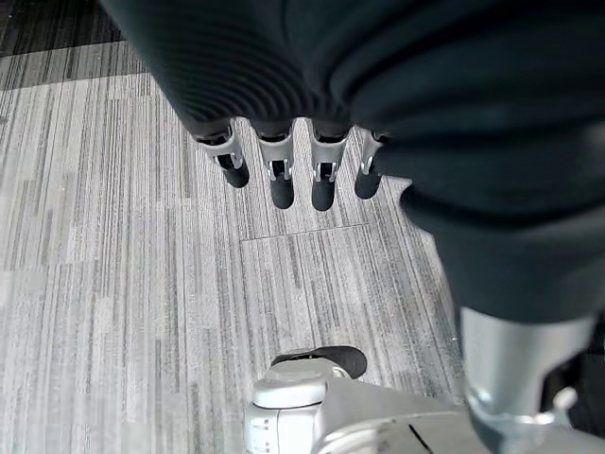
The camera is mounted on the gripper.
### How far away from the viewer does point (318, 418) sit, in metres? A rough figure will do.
0.24 metres

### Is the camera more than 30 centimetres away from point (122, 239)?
yes

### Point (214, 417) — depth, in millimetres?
514 millimetres

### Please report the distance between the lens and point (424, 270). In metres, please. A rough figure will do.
0.60 metres

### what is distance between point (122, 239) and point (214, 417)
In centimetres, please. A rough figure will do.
38 centimetres

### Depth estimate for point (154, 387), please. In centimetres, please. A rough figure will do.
52 centimetres

